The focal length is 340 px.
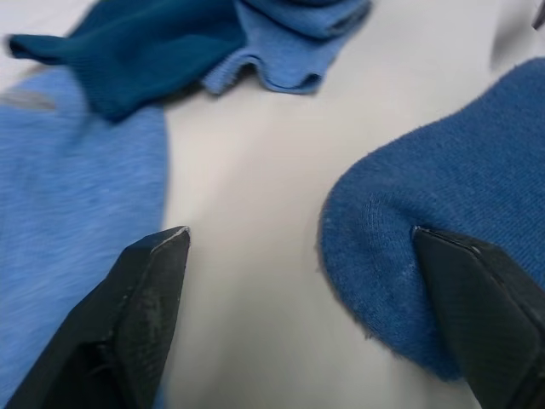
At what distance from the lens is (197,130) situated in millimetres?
133

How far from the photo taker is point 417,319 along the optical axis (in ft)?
0.289

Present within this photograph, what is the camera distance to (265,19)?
16.4 centimetres

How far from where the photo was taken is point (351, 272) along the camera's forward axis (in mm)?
96

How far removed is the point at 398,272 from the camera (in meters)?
0.092

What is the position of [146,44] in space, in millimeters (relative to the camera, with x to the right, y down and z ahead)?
(-54, -68, 145)

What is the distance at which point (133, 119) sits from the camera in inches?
5.16

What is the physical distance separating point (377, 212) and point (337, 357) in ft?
0.136

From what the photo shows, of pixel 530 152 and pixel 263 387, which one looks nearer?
pixel 263 387

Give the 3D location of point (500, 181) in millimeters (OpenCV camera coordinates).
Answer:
(74, -7, 108)

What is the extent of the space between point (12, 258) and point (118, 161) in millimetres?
43

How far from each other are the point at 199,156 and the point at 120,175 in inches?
1.11

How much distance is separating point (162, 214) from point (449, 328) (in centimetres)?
8.8

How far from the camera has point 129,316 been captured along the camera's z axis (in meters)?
0.061

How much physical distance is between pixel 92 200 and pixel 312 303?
7.6cm

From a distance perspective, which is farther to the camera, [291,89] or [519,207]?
[291,89]

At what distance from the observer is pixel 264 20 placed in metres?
0.164

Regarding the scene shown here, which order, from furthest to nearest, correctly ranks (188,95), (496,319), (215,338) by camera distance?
(188,95) → (215,338) → (496,319)

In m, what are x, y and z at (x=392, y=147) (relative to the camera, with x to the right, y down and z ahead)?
(0.042, -0.019, 0.118)

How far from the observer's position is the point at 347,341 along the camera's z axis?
0.298ft

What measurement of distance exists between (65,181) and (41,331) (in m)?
0.050

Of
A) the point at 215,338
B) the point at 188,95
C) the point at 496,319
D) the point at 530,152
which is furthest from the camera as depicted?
the point at 188,95

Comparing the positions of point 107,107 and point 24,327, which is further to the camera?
point 107,107
